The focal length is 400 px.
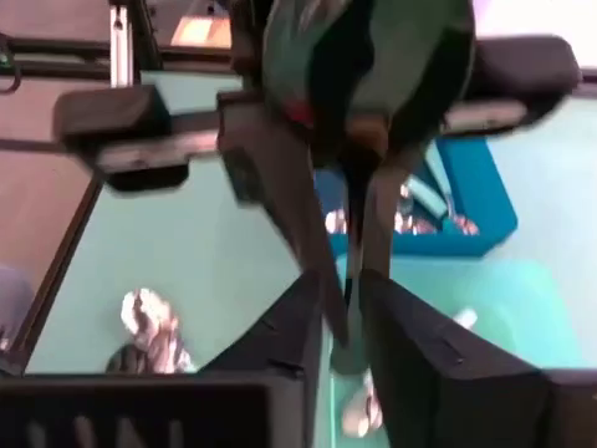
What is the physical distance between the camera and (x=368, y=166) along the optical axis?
5.41 inches

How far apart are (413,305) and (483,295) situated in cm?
34.3

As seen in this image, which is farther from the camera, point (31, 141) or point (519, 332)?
point (31, 141)

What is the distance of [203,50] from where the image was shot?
1.878ft

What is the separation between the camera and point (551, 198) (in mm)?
461

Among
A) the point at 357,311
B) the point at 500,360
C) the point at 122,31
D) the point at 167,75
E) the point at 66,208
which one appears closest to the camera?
the point at 500,360

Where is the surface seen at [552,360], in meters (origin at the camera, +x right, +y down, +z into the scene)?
(0.224, 0.120, 0.349)

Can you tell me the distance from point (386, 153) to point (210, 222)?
319 mm

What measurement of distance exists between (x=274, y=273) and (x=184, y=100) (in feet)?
0.913

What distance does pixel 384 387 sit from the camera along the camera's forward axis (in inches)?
3.26

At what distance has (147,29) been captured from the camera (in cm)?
51.5

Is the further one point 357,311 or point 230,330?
point 230,330

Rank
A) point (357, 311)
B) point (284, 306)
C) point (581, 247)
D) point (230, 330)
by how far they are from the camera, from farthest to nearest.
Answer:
point (581, 247) → point (230, 330) → point (357, 311) → point (284, 306)

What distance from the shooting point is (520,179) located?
47.7cm

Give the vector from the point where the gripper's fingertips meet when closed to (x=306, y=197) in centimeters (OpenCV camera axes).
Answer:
(-1.1, -2.7, 2.7)

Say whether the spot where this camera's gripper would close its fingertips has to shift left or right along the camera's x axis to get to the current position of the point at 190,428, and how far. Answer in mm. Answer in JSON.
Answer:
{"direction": "left", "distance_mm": 24}

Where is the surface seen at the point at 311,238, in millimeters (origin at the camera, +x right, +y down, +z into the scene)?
(4, 5, 135)

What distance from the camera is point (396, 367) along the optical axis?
0.075m

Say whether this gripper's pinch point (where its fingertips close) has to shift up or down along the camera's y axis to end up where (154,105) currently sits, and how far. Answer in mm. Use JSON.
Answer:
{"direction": "up", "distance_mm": 57}

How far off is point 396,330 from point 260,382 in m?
0.043

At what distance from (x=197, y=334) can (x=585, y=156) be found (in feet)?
1.675

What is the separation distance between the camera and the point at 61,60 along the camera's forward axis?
0.558 metres

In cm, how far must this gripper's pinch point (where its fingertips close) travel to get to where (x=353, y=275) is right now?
2.9

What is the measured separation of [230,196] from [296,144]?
12.74 inches

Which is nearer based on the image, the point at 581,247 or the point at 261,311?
the point at 261,311

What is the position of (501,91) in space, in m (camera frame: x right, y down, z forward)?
(0.072, -0.047, 0.142)

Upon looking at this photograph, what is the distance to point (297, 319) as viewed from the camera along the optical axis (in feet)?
0.251
